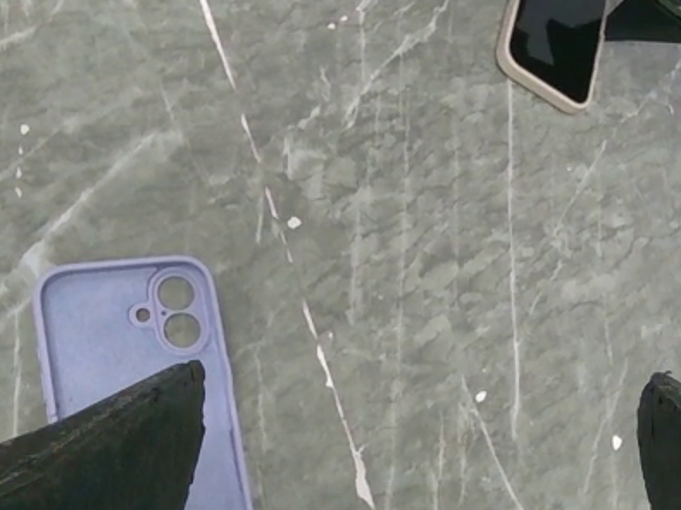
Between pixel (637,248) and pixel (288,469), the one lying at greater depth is pixel (637,248).
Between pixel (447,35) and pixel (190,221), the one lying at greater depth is pixel (447,35).
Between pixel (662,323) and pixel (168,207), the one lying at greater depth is pixel (662,323).
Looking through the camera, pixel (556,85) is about 48.9 centimetres away.
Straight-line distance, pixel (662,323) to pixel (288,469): 28.4 centimetres.
